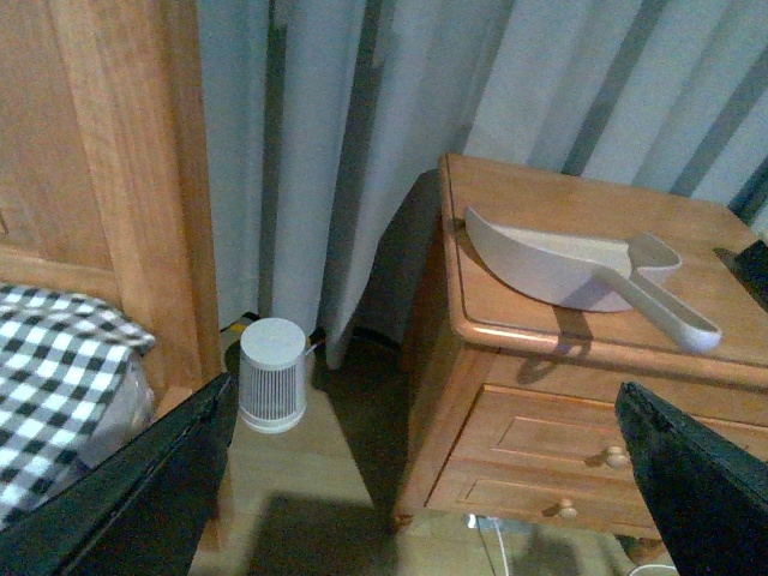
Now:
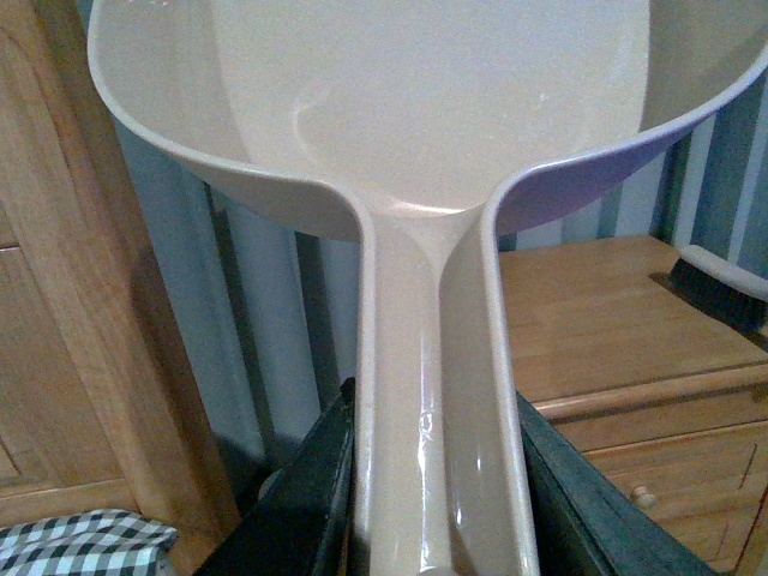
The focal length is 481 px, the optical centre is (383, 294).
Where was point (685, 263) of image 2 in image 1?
[764, 249]
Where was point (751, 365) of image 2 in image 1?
out of view
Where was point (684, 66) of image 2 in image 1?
out of view
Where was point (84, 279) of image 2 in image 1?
[108, 20]
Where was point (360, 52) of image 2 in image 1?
out of view
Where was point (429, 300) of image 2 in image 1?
moved
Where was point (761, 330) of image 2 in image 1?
out of view
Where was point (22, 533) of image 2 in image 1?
[0, 290]
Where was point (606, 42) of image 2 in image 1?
out of view
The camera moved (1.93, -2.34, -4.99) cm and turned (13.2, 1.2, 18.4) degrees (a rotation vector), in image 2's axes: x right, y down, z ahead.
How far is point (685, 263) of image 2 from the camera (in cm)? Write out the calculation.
Match in image 1: (764, 249)
Lens distortion: small
Without the rotation = (764, 249) rotated by (-13.2, -1.2, -18.4) degrees = (725, 246)
Parallax in x = 725 - 685 = 40 px
Pixels from centre = 725 - 383 = 342 px
Depth = (focal length * move right - pixels from centre * move ahead) / parallax = (481 * 1.93 - 342 * (-4.99)) / 40 = (928.33 - (-1706.58)) / 40 = 2634.91 / 40 = 65.9 cm
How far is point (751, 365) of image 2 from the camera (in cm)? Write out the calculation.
Match in image 1: out of view, so can't triangulate
Depth by eye ~ 52.9 cm
